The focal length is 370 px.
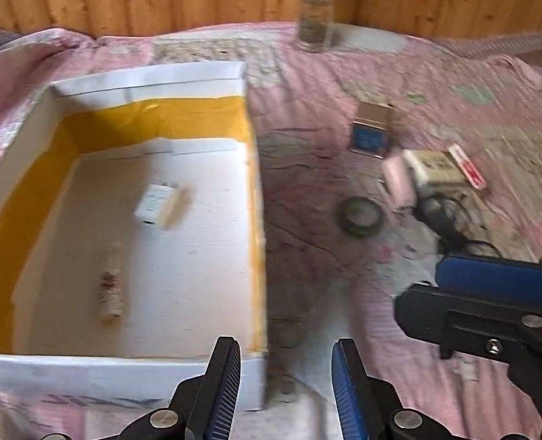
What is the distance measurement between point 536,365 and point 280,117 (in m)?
0.465

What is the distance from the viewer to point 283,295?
1.080 ft

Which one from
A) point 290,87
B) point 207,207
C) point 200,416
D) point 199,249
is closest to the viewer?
point 200,416

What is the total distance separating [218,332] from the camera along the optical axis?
303 millimetres

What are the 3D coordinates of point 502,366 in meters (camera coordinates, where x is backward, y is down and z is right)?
(-0.281, 0.134, 0.217)

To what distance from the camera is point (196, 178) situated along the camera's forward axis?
417mm

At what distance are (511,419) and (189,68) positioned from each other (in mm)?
464

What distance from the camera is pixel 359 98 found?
1.789 ft

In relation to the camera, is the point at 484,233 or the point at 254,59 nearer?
the point at 484,233

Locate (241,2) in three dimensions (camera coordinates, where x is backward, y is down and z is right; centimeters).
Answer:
(-65.1, -43.3, -6.2)

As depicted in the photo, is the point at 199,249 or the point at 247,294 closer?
the point at 247,294

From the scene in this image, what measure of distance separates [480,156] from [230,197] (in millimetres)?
359

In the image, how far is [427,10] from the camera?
2.129 ft

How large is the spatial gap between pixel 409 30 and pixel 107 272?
73.8 cm

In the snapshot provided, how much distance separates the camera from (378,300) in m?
0.328

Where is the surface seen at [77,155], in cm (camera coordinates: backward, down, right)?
(-42.3, -8.6, -24.5)

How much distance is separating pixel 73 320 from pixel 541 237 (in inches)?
21.26

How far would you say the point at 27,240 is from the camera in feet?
1.002

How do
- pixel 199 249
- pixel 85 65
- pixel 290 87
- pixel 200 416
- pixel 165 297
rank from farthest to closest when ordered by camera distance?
pixel 85 65
pixel 290 87
pixel 199 249
pixel 165 297
pixel 200 416

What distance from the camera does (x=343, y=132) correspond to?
48.4 centimetres

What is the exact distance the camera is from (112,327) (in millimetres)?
301

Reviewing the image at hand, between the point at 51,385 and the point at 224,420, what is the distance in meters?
0.182

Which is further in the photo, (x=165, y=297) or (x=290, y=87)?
(x=290, y=87)
